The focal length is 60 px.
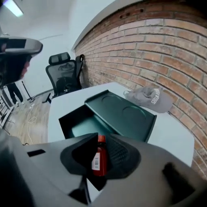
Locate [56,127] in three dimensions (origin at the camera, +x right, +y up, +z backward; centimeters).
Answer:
(-21.3, -10.9, -22.2)

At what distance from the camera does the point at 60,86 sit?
880 mm

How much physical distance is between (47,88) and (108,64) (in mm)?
2841

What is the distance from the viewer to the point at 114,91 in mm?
471

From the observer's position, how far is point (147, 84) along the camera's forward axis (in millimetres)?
358

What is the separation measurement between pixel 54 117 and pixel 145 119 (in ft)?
1.336

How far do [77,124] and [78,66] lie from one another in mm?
1275

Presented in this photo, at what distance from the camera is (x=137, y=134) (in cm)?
14.5

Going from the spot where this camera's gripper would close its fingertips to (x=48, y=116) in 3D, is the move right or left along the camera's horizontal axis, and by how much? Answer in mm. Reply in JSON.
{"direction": "left", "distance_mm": 290}

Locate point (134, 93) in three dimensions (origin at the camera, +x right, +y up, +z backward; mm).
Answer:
(177, 58, -323)

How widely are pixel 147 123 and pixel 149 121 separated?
0.013 metres

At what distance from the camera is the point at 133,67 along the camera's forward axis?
1.320 feet

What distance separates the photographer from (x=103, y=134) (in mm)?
212

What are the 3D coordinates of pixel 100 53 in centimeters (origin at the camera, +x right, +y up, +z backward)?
(-3.5, 63.7, -66.0)

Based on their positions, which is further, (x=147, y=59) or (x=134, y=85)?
(x=134, y=85)

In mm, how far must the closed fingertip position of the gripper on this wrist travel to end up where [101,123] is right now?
146

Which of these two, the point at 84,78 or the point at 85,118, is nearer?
the point at 85,118

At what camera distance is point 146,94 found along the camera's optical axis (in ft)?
1.000

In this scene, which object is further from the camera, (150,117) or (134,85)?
(134,85)

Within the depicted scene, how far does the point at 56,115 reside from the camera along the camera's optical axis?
273 mm

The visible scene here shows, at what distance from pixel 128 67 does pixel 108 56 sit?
0.301m

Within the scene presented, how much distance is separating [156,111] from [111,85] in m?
0.412

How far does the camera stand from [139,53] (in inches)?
12.33

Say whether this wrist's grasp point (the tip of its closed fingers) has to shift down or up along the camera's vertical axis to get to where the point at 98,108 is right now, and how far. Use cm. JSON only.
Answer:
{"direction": "up", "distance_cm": 3.3}

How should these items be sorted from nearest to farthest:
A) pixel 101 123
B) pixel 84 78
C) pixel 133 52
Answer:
pixel 101 123 < pixel 133 52 < pixel 84 78

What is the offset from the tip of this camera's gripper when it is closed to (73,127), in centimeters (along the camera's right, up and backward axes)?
(-11.6, -4.6, -12.4)

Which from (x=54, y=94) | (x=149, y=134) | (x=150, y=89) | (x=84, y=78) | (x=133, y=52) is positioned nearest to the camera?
(x=149, y=134)
